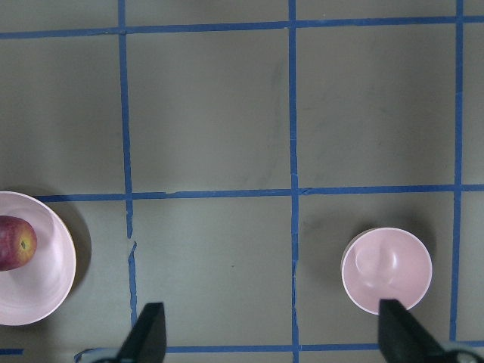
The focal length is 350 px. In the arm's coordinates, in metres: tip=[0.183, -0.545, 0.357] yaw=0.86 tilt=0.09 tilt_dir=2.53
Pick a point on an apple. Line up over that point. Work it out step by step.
Apple: at (17, 234)
Going straight down, the gripper lands at: (256, 219)
Error right in the image: about -0.315 m
Error up in the image: about -0.006 m
Image right, in the arm's axes = (cos(yaw), sin(yaw)) = (cos(0.86), sin(0.86)) = (0.652, 0.758)
Image up, in the arm's axes = (-sin(yaw), cos(yaw)) = (-0.758, 0.652)
Move = error right * image right + error up * image up = -0.315 * (0.652, 0.758) + (-0.006) * (-0.758, 0.652) = (-0.201, -0.243) m
Target = tip + move = (0.183, -0.545) + (-0.201, -0.243) = (-0.018, -0.788) m
Length of the move = sqrt((-0.201)^2 + (-0.243)^2) = 0.315 m
Already lined up (within 0.02 m)? 0.315 >= 0.02, so no
